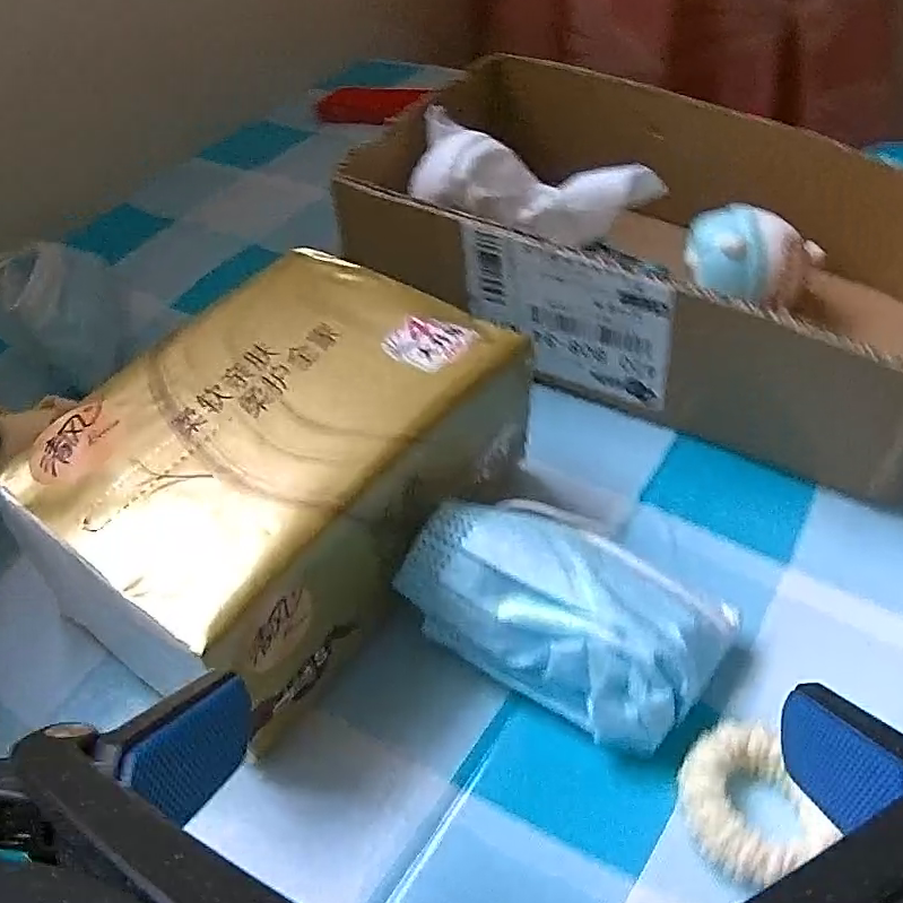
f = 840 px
Poking the cardboard box near (826,390) so it moves toward the image's vertical centre line: left or right side? Right
If the blue mask were moved to the other side of the cream scrunchie, which way would it travel in the picture, right or left? Right
If this photo were mirrored by mistake, on which side of the blue mask would the cream scrunchie appear, left or right? Left
